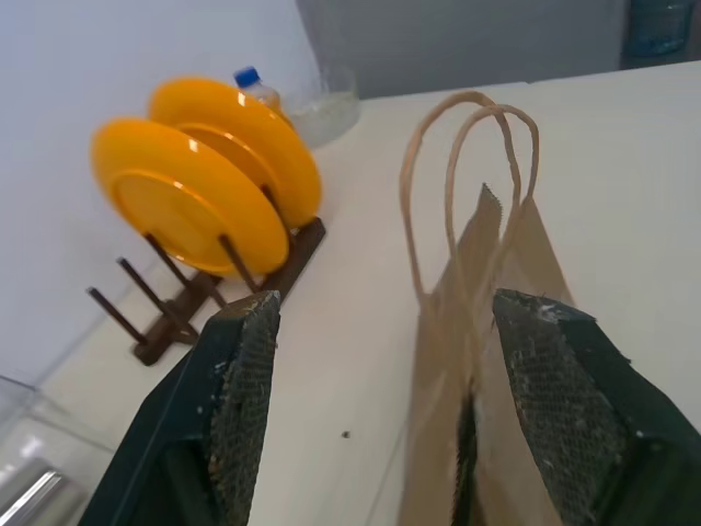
Measure the straight-line distance from the surface at (223, 386) to the surface at (45, 510).
A: 86.5 cm
B: 51.6 cm
C: 145.0 cm
D: 30.8 cm
D

is the surface at (236, 500) closer than 5 cm to the camera
A: No
B: Yes
A

how far between the surface at (530, 380) and the surface at (36, 501)
A: 18.0 cm
B: 33.0 cm
C: 9.8 cm
B

Compute the depth of the surface at (581, 482) in camera coordinates.
A: 6.8 cm
B: 11.4 cm
C: 19.3 cm
A

